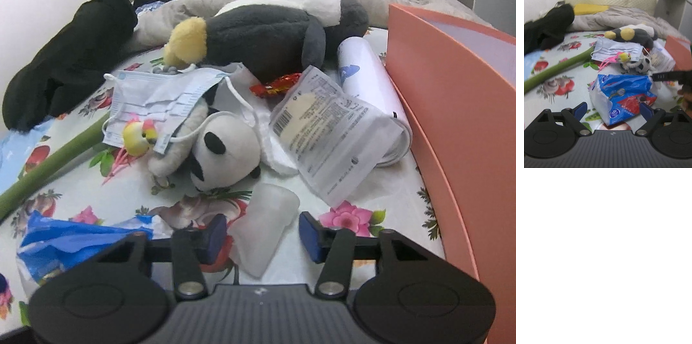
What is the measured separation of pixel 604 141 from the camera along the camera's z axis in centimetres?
5.2

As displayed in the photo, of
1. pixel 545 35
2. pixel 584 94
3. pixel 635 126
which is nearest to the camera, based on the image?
pixel 635 126

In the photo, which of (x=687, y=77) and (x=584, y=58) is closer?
(x=687, y=77)

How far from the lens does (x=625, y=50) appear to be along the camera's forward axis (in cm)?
31.6

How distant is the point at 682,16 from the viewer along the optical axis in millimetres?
1084

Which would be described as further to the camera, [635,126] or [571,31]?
[571,31]

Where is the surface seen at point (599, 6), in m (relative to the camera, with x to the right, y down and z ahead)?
(-0.175, -1.362, 1.310)

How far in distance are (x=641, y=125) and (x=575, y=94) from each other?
0.176 meters

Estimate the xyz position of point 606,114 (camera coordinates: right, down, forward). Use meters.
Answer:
(-0.003, 0.058, 0.177)

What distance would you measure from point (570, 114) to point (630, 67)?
240 millimetres

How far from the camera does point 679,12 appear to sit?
1118mm

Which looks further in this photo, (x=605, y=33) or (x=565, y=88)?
(x=605, y=33)

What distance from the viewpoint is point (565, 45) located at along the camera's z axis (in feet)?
1.408

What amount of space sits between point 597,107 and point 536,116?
0.525ft

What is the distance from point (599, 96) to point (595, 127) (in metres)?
0.064

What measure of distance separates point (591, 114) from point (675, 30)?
1232 millimetres

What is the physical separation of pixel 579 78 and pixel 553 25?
0.380m

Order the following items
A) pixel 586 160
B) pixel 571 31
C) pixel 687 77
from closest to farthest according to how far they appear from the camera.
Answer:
pixel 586 160, pixel 687 77, pixel 571 31

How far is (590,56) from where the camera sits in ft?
1.105

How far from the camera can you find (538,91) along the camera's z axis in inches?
9.08

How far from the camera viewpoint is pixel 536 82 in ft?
0.772

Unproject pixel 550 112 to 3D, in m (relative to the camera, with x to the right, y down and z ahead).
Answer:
(-0.060, 0.030, 0.084)

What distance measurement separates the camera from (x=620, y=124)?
0.190 m
